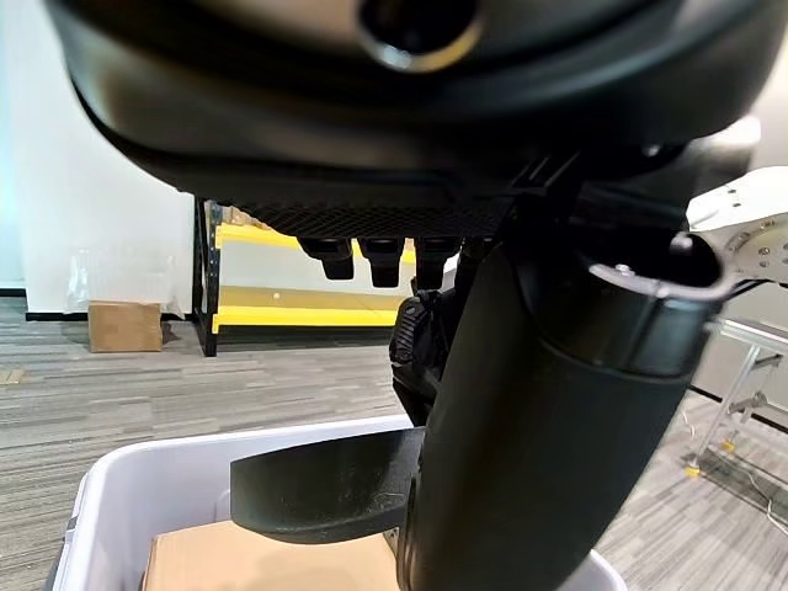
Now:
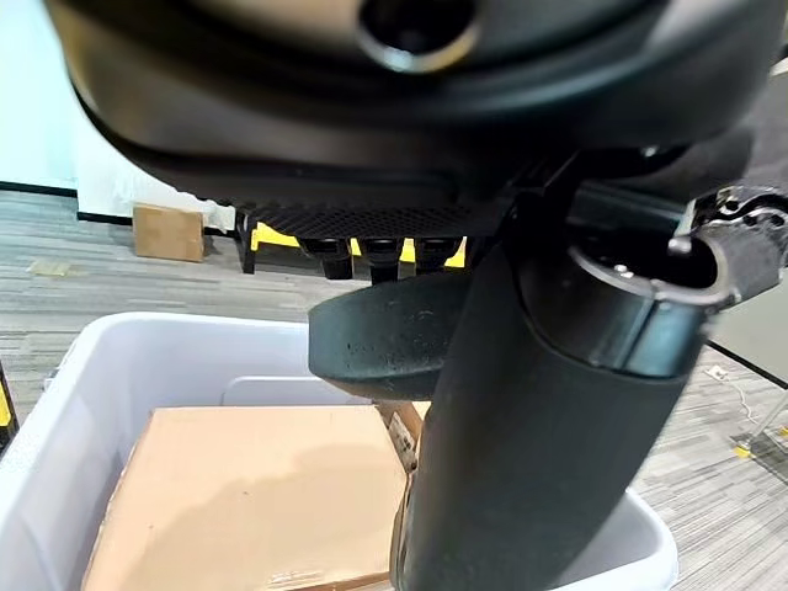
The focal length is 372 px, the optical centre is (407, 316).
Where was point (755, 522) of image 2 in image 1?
[714, 539]
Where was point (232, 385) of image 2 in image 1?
[221, 499]
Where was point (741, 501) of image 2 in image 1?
[699, 520]
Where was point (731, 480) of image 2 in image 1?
[688, 501]
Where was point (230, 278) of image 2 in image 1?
[192, 364]
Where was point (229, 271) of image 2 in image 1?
[190, 356]
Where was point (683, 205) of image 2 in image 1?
on the gripper
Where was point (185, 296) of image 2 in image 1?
[148, 390]
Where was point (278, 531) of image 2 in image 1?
out of view
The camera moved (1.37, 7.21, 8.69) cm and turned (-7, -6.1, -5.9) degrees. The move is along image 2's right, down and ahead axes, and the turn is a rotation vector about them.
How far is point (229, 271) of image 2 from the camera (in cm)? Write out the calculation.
In image 1: (190, 356)
Lens distortion: small
With the camera's turn undone = (190, 356) rotated by (7, 6.1, 5.9) degrees = (240, 290)
Disparity in y = 290 − 271 = 19 px
Pixels from centre = 290 − 316 = -26 px
Depth = (focal length × move down − pixels from centre × move ahead) / disparity = (372 × 7.21 − (-26) × 8.69) / 19 = (2682.12 − (-225.94)) / 19 = 2908.06 / 19 = 153.1 cm
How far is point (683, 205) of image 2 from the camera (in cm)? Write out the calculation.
In image 1: it moves with the camera, so can't triangulate
Depth ≈ 6.0 cm
